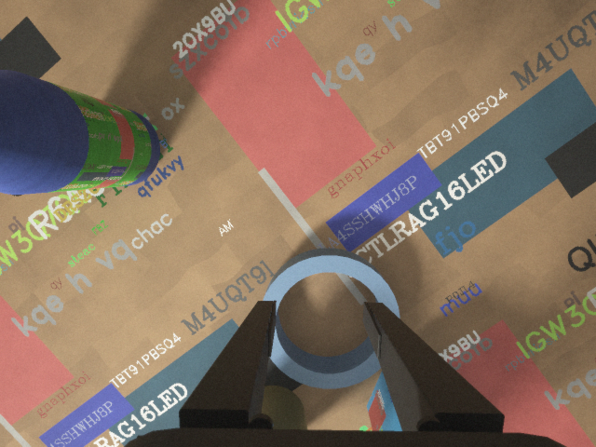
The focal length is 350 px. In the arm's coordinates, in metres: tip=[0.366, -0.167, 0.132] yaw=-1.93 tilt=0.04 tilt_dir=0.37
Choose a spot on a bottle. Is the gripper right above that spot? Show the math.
Bottle: pixel (69, 140)
Spot straight below the gripper: (315, 260)
Offset right in the picture: about -0.115 m
Offset up in the picture: about 0.073 m
Picture right, in the arm's axes = (cos(yaw), sin(yaw)) = (cos(-1.93), sin(-1.93)) = (-0.352, -0.936)
Picture up, in the arm's axes = (-sin(yaw), cos(yaw)) = (0.936, -0.352)
Move = offset right * picture right + offset up * picture up = -0.115 * (-0.352, -0.936) + 0.073 * (0.936, -0.352) = (0.109, 0.082) m
Target = tip + move = (0.366, -0.167) + (0.109, 0.082) = (0.475, -0.085) m
Distance to move = sqrt(0.109^2 + 0.082^2) = 0.136 m
Lined up (within 0.02 m)? 0.136 >= 0.02, so no
